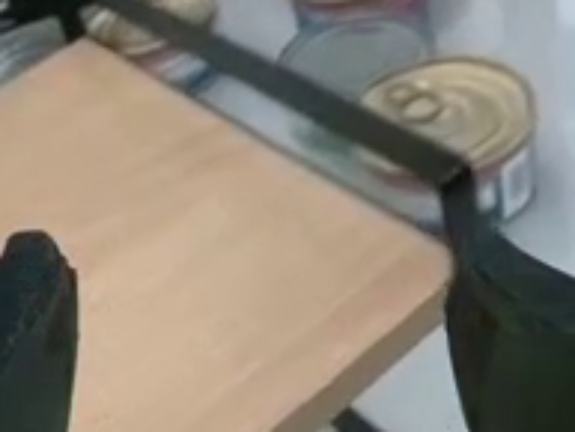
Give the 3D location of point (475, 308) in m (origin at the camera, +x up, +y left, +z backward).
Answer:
(-0.009, -0.018, -0.099)

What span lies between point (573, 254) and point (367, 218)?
21.6 centimetres

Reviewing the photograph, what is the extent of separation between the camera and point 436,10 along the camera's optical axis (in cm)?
61.7

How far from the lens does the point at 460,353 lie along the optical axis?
10.5 centimetres

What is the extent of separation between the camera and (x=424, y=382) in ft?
1.361

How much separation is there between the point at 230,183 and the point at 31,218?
0.206 ft

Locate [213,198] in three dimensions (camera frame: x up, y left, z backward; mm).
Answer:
(6, 22, -281)

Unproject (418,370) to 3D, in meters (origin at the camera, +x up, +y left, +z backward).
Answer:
(-0.063, -0.053, -0.419)

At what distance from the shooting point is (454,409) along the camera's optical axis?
0.403 m

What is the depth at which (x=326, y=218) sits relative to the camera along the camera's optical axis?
26.5 centimetres

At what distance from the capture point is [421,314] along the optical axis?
9.32 inches

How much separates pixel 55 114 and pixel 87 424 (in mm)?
138

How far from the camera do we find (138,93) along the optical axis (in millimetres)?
331

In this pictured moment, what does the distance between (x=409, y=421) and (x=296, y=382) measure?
0.187 metres

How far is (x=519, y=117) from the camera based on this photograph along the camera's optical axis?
455mm

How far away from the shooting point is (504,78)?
0.476m
